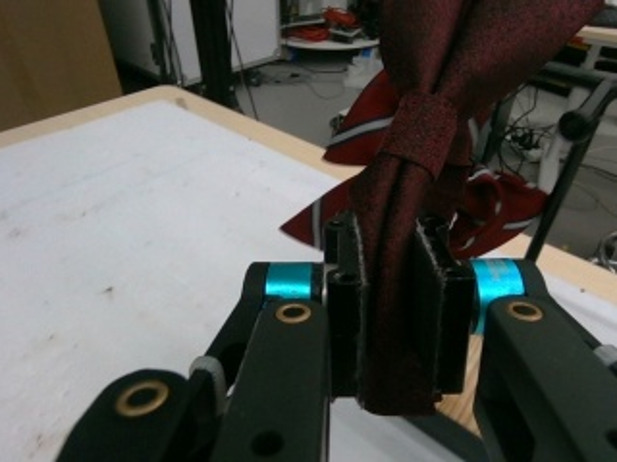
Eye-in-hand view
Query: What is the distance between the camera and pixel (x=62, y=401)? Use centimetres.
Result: 26.7cm
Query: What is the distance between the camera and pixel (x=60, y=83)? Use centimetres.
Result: 175.1cm
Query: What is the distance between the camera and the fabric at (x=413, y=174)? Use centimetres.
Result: 8.5cm
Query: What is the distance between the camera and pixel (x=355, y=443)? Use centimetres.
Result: 24.2cm
